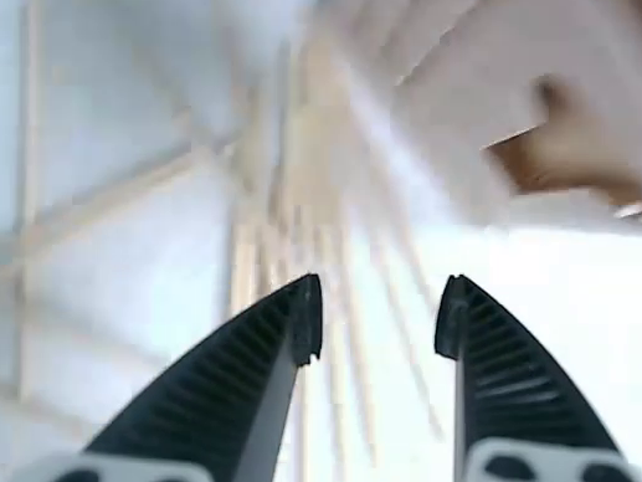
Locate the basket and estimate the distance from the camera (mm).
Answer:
(501,65), 136 mm

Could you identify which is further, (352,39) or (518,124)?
(352,39)

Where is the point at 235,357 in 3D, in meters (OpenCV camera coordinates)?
(-0.016, 0.022, 0.108)

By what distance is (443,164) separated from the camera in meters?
0.215

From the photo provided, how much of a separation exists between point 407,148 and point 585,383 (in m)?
0.144

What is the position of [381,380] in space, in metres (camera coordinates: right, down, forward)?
(0.028, 0.063, 0.255)

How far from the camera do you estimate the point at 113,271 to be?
0.804 ft

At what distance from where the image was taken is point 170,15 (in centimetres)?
25.7

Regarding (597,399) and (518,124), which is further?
(597,399)

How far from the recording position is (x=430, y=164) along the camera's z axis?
22.6cm

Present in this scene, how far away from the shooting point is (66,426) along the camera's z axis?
24.1cm

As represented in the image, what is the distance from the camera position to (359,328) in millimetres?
254

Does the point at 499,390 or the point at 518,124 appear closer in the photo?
the point at 499,390

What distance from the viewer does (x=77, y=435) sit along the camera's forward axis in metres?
0.242

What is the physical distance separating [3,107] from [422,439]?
9.14 inches

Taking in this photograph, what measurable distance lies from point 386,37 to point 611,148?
0.274ft

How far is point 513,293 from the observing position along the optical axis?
0.862ft

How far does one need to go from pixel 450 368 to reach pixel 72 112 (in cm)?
20.2
